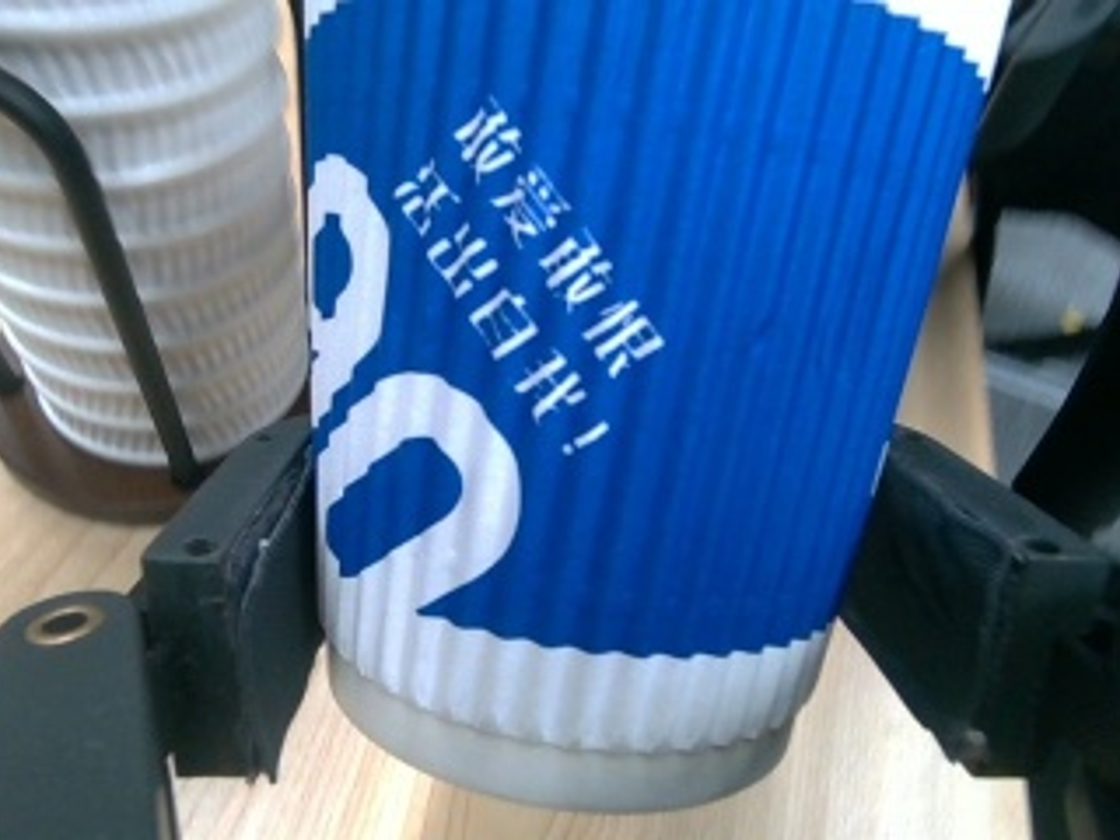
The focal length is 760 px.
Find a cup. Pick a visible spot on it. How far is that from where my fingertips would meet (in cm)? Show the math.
Where the fingertips would meet: pixel (562, 470), depth ≈ 11.4 cm
Cup: pixel (635, 183), depth ≈ 5.2 cm
Forward = object depth − fingertip depth = 5.2 − 11.4 = -6.2 cm
Right of the fingertips ≈ 0.0 cm
Down from the fingertips ≈ -2.4 cm
Total distance = √(forward² + right² + down²) = √((-6.2)² + 0.0² + (-2.4)²) = 6.6 cm
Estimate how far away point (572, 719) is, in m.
0.07
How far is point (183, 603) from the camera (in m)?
0.07
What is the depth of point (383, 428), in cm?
6.4
